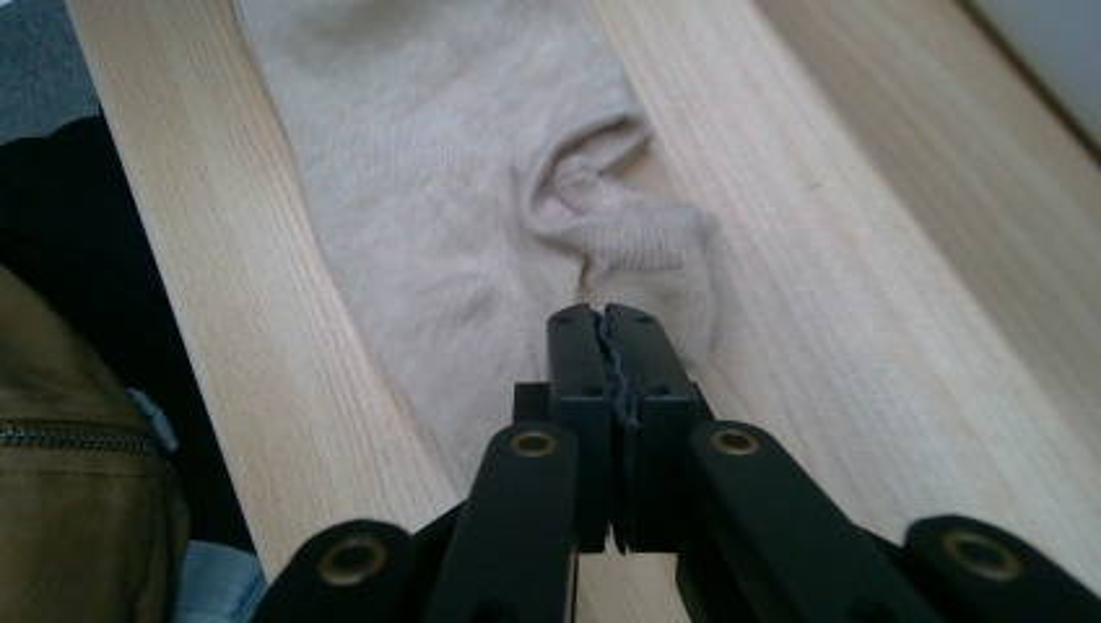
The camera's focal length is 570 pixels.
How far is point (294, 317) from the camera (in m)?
0.142
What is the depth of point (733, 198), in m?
0.141
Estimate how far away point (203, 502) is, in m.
0.214
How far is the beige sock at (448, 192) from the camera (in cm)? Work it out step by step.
Actual span ≈ 9.0 cm
Edges: (325, 254), (634, 99)
Apparent span = √((634 − 325)² + (254 − 99)²) = 346 px
Distance = focal length × actual span / apparent span = 570 × 9.0 / 346 = 14.8 cm
